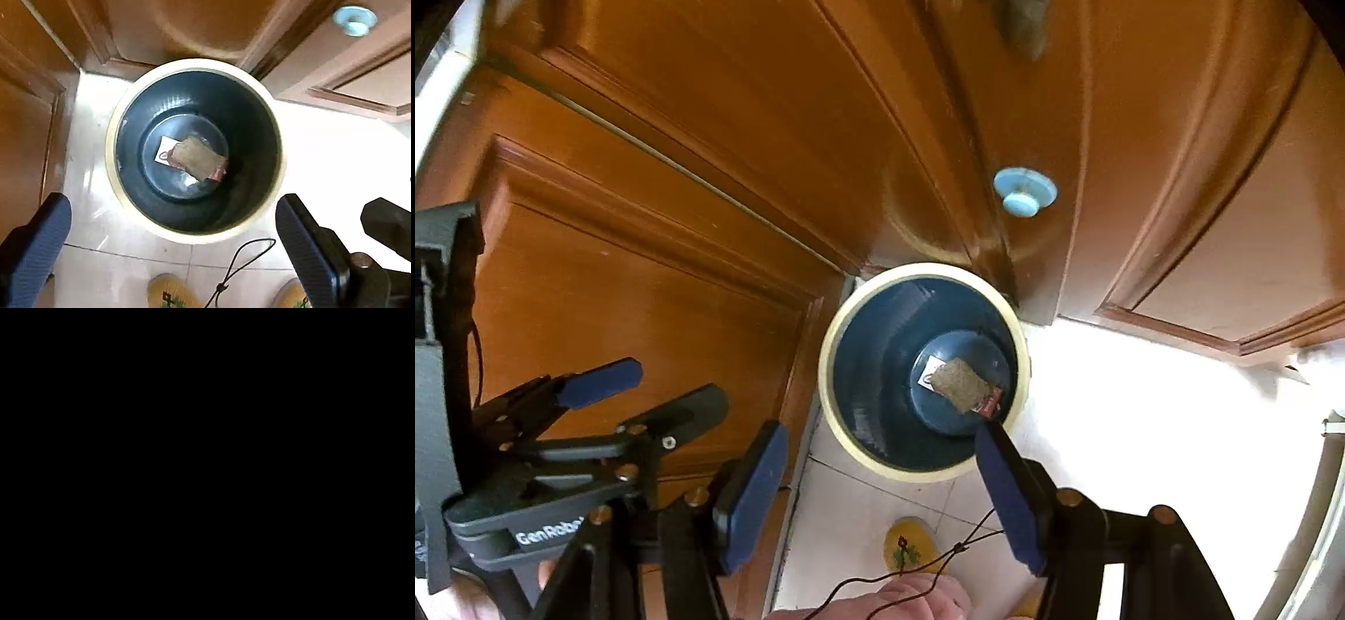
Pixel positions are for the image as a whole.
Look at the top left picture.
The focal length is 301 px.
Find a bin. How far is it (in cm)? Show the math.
Pixel: (118, 164)
Opposite edges: (165, 64), (224, 239)
Size in pixels = √((224 − 165)² + (239 − 64)²) = 185 px
Actual size ≈ 23.5 cm
Depth = focal length × actual size ÷ size in pixels = 301 × 23.5 ÷ 185 = 38.2 cm
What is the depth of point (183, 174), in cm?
55.4
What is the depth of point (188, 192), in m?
0.55
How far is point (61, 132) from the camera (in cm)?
53.8
